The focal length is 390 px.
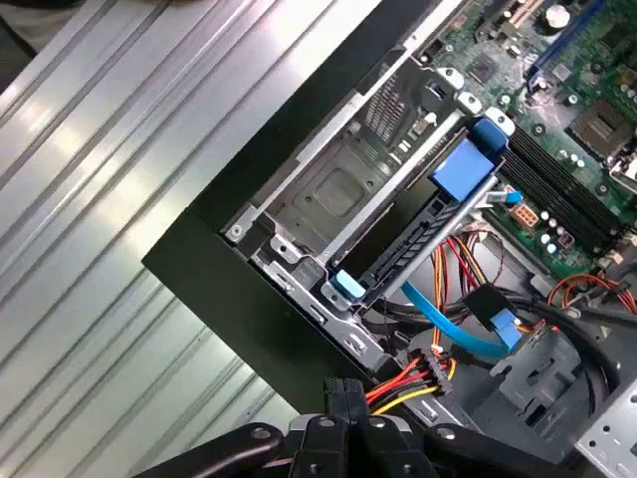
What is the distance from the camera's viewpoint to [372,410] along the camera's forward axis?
0.17 m

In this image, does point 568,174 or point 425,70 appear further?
point 568,174

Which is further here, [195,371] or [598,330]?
[195,371]

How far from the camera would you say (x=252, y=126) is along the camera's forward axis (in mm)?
366

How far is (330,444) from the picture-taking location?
3.72 inches

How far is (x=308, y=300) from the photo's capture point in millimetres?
191

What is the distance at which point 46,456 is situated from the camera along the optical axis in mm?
364

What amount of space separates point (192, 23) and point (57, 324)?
1.018 feet

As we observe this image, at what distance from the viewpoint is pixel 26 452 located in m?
0.36

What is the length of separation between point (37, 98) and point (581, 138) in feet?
1.63

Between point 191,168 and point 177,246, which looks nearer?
point 177,246

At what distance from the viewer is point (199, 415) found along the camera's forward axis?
361 mm

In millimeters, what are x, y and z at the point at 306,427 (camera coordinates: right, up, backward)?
(-3, -50, -106)

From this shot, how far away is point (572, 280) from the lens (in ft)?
1.10

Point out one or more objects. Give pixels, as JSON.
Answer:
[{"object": "red-yellow power cable", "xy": [407, 381]}]

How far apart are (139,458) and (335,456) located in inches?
14.00

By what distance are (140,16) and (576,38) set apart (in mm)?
397

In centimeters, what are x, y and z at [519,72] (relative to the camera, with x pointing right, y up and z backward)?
(17.6, 15.1, -34.2)
